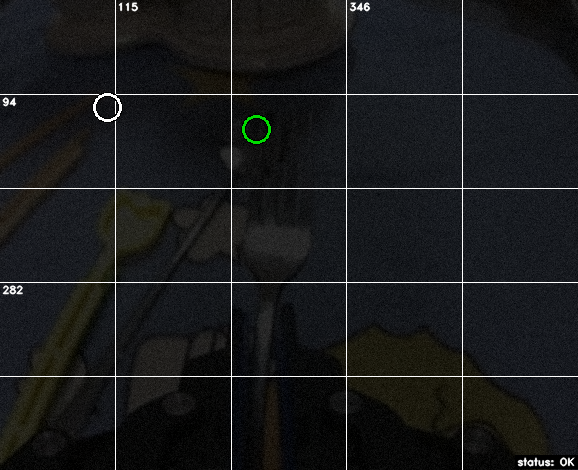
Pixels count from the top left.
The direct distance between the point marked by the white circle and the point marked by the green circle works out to 3.1in.
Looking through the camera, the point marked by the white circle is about 7.4in away.
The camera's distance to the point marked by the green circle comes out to 6.8in.
